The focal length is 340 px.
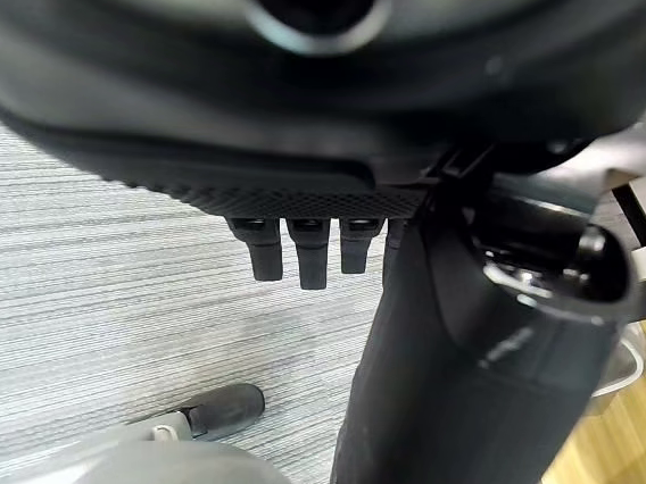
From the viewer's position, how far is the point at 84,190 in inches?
22.96

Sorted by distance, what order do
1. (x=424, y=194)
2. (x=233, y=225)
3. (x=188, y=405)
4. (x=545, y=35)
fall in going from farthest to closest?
(x=188, y=405)
(x=233, y=225)
(x=424, y=194)
(x=545, y=35)

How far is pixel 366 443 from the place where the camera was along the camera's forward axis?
0.071m

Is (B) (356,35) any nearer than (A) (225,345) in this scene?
Yes

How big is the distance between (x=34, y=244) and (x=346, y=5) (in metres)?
0.666

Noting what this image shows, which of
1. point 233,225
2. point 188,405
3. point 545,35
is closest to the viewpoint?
point 545,35

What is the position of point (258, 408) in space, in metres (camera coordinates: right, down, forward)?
(-0.095, 0.251, 0.519)

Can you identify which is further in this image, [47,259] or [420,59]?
[47,259]

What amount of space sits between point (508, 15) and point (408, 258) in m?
0.039

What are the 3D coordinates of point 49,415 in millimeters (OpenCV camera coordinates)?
(-374, 239, 496)

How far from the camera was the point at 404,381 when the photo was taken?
6.0 cm

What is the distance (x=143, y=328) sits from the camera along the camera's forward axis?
0.541 m

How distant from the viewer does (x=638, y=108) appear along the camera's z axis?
5.1cm

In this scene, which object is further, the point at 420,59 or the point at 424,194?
the point at 424,194

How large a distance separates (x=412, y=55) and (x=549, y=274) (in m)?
0.043

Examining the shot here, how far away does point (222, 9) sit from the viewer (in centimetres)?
4.4

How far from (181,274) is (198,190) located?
535mm

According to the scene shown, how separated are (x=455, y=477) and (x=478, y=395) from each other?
2.0 cm

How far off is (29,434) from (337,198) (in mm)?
630

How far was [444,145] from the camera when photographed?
0.057m

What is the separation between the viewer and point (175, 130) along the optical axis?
57 millimetres

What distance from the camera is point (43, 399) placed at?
50.0cm

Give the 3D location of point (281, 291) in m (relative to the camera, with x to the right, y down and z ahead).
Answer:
(-0.069, 0.085, 0.588)
